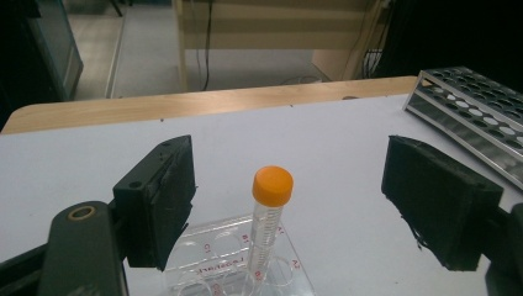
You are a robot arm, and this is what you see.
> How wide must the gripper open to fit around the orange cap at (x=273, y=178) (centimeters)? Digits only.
2.0
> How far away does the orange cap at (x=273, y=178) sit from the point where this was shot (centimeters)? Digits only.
14.2
